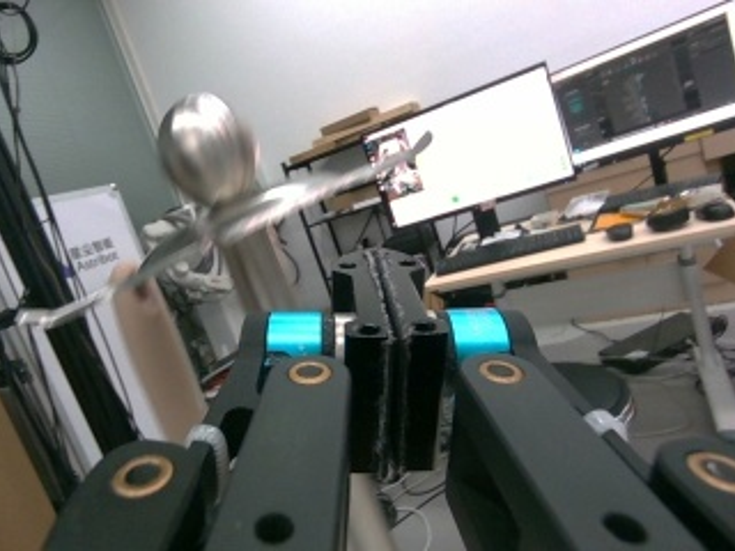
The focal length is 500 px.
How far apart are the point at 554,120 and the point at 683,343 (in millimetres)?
1017

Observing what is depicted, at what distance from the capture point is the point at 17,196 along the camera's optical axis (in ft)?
4.00

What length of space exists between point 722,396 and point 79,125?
3420mm

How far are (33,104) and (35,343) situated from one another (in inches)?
83.27

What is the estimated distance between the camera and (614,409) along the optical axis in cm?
103.2

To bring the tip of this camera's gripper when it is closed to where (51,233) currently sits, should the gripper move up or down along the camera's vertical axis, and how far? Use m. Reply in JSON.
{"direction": "up", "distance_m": 0.124}

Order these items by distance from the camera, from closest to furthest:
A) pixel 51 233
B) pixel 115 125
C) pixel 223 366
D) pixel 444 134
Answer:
pixel 51 233 → pixel 444 134 → pixel 223 366 → pixel 115 125

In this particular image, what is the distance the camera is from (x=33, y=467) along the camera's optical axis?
69.51 inches

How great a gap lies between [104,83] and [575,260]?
324.0cm

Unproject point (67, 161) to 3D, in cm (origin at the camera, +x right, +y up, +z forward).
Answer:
(-179.6, 68.3, 282.7)

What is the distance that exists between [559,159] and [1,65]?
4.994 ft

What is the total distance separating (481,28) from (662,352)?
1.81 metres

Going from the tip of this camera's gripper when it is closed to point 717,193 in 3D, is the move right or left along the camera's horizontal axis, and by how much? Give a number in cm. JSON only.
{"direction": "right", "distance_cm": 89.0}

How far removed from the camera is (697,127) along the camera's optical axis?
4.876 feet

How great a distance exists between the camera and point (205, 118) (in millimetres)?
153

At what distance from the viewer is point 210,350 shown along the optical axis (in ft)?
9.87

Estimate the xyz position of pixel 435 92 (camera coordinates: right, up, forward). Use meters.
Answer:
(0.372, 1.026, 2.844)

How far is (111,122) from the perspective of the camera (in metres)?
3.20

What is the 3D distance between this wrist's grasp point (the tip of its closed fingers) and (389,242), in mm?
3068

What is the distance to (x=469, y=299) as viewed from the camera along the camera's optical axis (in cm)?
274.7

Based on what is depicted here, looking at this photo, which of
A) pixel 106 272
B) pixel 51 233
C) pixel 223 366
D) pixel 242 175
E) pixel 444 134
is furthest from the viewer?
pixel 223 366

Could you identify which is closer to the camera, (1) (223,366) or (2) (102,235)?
(2) (102,235)

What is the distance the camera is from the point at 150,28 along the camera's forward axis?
330.6 cm

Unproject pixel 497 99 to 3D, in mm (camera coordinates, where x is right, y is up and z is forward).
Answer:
(384, 528, 1534)

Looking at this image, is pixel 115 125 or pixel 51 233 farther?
pixel 115 125

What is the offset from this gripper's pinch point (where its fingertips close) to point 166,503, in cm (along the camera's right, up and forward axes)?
(-1.9, -1.7, -6.4)

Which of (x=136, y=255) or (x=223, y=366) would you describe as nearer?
(x=136, y=255)
